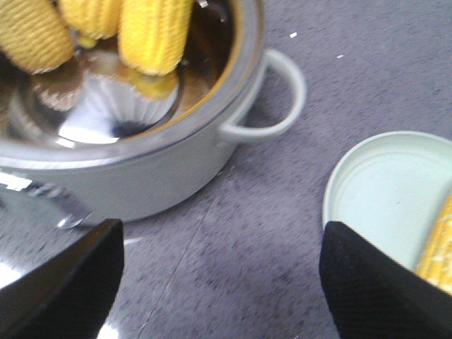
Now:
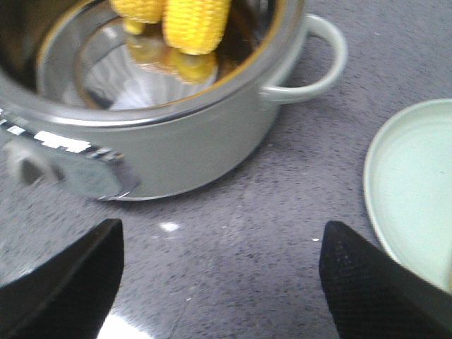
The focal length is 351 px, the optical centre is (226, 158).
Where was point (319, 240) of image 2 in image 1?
[277, 268]
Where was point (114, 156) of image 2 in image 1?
[60, 190]
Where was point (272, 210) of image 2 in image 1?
[232, 235]
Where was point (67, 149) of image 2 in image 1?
[7, 187]
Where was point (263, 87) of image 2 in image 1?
[222, 127]
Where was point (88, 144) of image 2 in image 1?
[32, 180]
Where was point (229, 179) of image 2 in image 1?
[190, 202]
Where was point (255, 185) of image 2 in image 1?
[216, 208]
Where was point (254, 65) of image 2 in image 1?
[214, 102]
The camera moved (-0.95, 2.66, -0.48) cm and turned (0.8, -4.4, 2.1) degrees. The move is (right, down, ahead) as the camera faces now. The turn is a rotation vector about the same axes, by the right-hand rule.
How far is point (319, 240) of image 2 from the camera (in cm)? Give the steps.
Match in image 1: (277, 268)
Lens distortion: small
Corrected for the turn = (277, 268) rotated by (-0.8, 4.4, -2.1) degrees = (309, 273)
Parallax in y = 273 - 240 = 33 px
Pixels from centre = 273 - 158 = 115 px
Depth = (focal length * move down - pixels from centre * move ahead) / parallax = (351 * 2.66 - 115 * (-0.48)) / 33 = (933.66 - (-55.2)) / 33 = 988.86 / 33 = 30.0 cm
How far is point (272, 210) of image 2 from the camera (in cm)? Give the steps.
Match in image 1: (232, 235)
Lens distortion: small
Corrected for the turn = (232, 235) rotated by (-0.8, 4.4, -2.1) degrees = (262, 240)
Parallax in y = 240 - 210 = 30 px
Pixels from centre = 240 - 158 = 82 px
Depth = (focal length * move down - pixels from centre * move ahead) / parallax = (351 * 2.66 - 82 * (-0.48)) / 30 = (933.66 - (-39.36)) / 30 = 973.02 / 30 = 32.4 cm
